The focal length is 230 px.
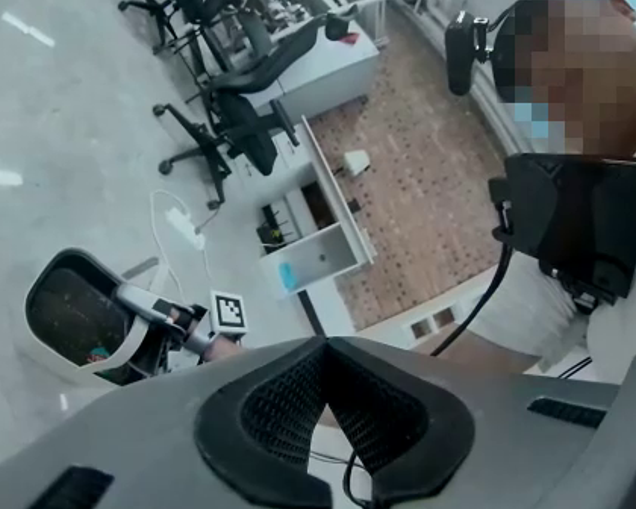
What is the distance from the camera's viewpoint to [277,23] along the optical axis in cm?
143.6

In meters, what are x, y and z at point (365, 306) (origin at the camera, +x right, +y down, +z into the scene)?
(0.438, 0.487, 2.081)

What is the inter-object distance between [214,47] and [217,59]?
8.8cm

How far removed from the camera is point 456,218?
1.90 m

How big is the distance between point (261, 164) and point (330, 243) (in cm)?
100.1

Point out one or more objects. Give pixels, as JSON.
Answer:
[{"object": "container", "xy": [74, 309]}]

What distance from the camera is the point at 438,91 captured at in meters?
1.85

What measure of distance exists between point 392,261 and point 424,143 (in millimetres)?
1183

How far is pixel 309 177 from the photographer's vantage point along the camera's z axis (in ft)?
6.11

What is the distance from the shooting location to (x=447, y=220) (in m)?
1.92

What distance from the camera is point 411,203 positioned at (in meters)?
1.97

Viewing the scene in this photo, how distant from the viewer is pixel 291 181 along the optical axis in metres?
1.77

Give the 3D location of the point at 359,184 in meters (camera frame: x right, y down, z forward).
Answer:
(0.392, -0.656, 2.047)

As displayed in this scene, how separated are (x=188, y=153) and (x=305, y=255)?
3.981 feet

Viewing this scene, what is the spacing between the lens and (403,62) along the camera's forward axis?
189.4cm

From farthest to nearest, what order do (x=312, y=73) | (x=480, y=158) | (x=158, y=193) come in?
(x=480, y=158), (x=312, y=73), (x=158, y=193)

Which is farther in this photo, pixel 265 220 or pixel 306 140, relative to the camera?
pixel 265 220

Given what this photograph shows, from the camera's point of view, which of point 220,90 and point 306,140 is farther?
point 306,140
